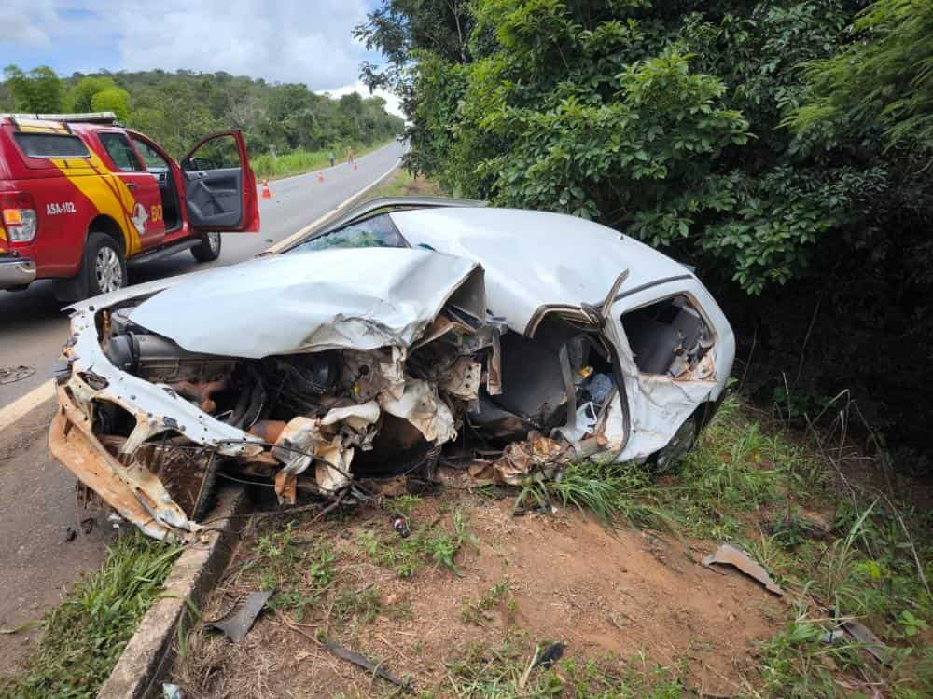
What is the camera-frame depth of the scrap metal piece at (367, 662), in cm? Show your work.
Edge pixels: (322, 641), (414, 689)
True size across the line of sight ~ 35.8 cm
Size in pixels = sqrt((414 - 322)**2 + (689 - 641)**2) = 104 px
Focal length ~ 590 px
Distance from the camera = focal length * true size / size in pixels = 590 * 35.8 / 104 = 203.1 cm
